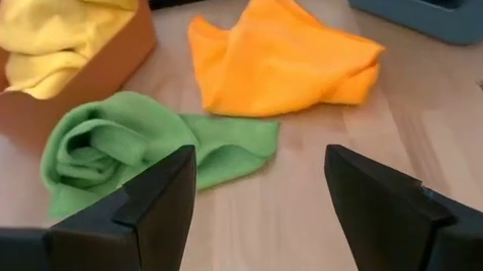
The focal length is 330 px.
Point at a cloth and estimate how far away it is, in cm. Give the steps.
Position in the image: (277, 65)
Endpoints: (194, 60), (361, 38)
Size in the image = √((361 − 194)² + (60 − 38)²) = 168 px
True size ≈ 20.6 cm
Distance = focal length × true size ÷ size in the image = 330 × 20.6 ÷ 168 = 40.5 cm
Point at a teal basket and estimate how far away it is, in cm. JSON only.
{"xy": [458, 20], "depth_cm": 35.1}
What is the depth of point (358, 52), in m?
0.358
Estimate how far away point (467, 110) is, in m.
0.321
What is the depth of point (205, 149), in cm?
35.0
